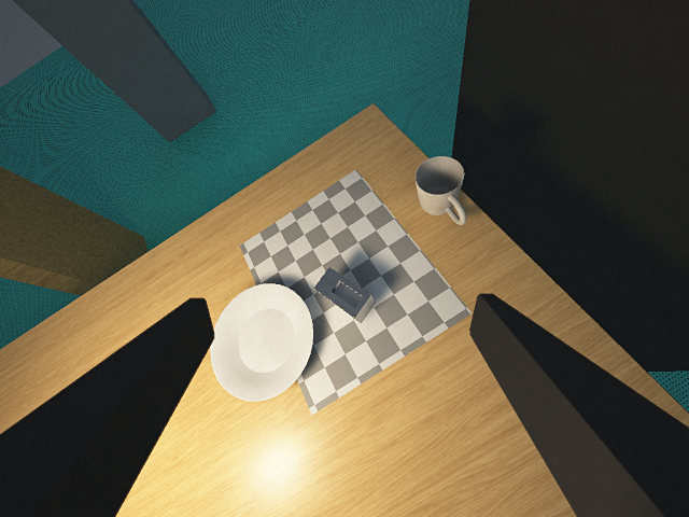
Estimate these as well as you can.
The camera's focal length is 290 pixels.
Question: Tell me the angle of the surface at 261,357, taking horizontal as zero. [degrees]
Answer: 0 degrees

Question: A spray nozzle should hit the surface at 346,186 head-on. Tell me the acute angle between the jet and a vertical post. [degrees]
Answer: 0 degrees

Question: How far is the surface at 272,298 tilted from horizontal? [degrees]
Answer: 29 degrees

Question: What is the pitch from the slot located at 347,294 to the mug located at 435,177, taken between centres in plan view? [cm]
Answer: 22.7 centimeters

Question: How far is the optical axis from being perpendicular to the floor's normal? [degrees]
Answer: 64 degrees

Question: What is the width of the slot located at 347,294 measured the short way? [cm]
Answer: 2.1 centimeters

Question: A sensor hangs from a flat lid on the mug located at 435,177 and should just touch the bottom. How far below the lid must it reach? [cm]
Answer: 6.8 centimeters

